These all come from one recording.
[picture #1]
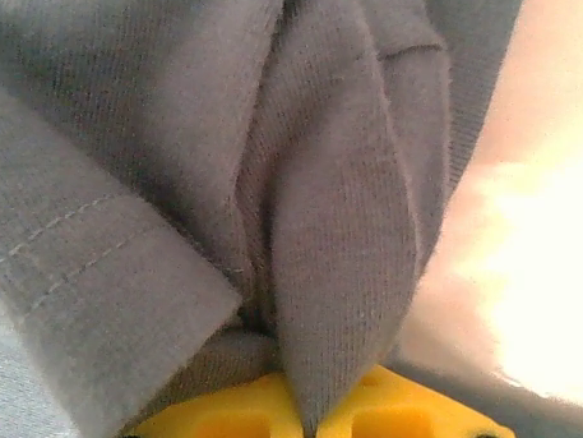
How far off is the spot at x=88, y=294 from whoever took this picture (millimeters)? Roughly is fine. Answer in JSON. {"value_mm": 64}
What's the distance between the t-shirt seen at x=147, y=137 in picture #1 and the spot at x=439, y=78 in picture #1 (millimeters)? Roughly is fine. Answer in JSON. {"value_mm": 50}
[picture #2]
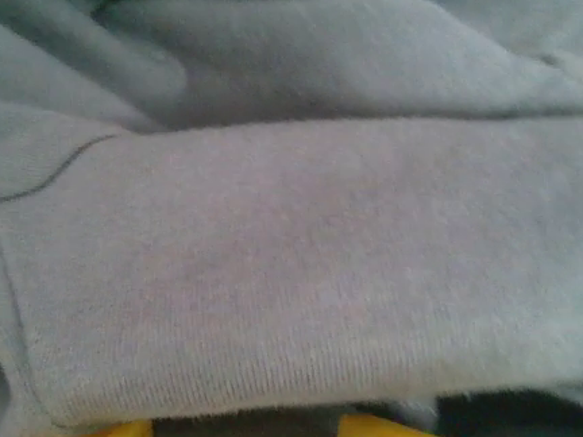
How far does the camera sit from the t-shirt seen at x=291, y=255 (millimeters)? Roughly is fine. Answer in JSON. {"value_mm": 76}
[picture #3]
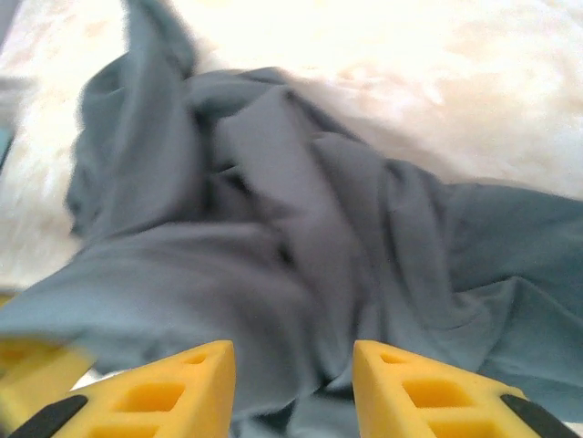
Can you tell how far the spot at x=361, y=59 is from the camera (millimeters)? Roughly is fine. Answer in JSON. {"value_mm": 270}
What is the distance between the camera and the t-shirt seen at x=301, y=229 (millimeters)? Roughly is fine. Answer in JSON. {"value_mm": 163}
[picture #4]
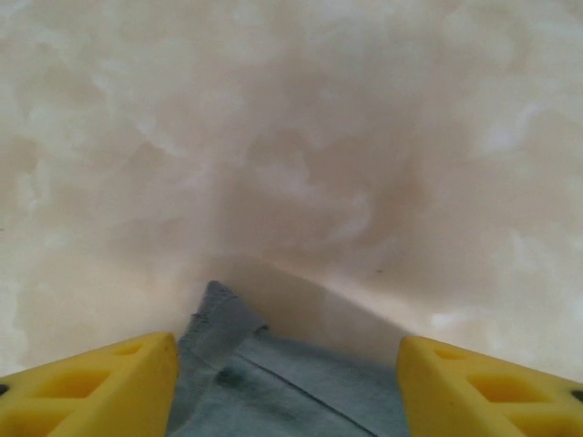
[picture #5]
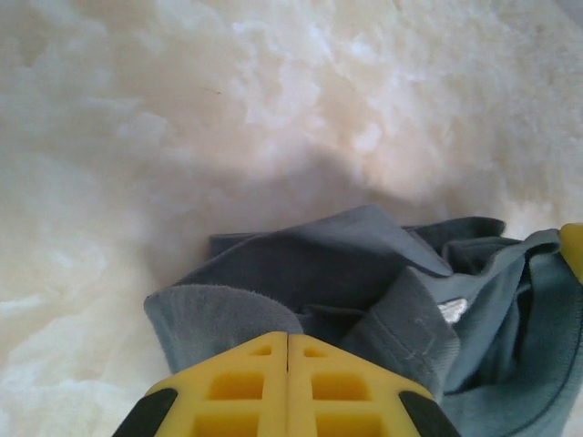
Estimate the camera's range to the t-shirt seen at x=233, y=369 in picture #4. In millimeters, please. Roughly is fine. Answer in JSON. {"value_mm": 117}
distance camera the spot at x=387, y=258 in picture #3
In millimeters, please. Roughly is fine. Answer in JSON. {"value_mm": 180}
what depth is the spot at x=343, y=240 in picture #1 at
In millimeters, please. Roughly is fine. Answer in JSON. {"value_mm": 73}
